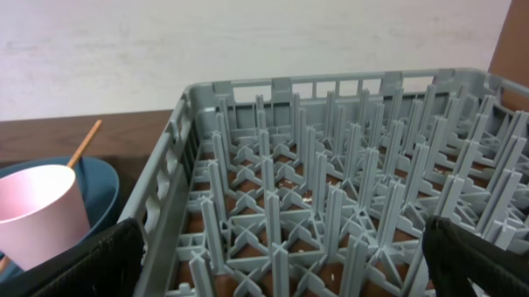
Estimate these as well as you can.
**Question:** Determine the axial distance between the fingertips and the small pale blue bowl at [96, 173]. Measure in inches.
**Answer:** 9.0

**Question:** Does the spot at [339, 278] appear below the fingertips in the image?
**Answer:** yes

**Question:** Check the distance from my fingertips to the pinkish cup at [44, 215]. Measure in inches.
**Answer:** 9.0

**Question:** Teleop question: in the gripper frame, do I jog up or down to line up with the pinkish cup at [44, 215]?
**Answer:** down

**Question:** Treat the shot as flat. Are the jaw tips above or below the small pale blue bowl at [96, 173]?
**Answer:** below

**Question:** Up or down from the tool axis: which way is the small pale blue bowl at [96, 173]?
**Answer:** down

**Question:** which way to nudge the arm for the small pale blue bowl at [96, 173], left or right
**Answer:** left

